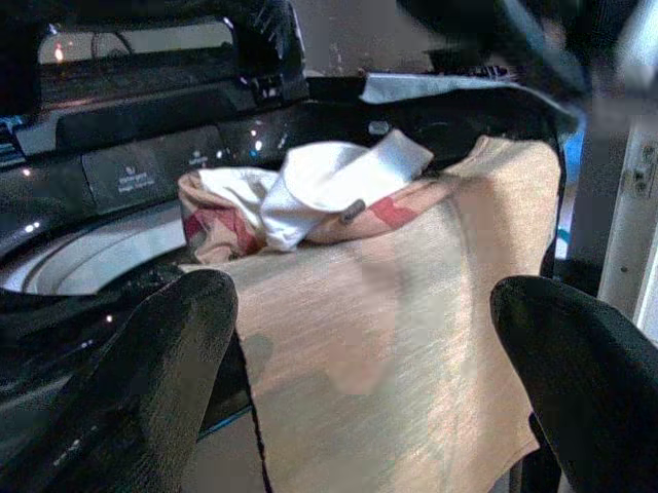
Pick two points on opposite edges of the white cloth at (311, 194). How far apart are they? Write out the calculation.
True size ≈ 13.7 cm
Edges: (240, 211), (423, 169)
Size in the image = √((423 − 240)² + (211 − 169)²) = 188 px
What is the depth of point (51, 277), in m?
0.489
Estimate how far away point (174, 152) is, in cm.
57.5
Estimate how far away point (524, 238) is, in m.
0.359
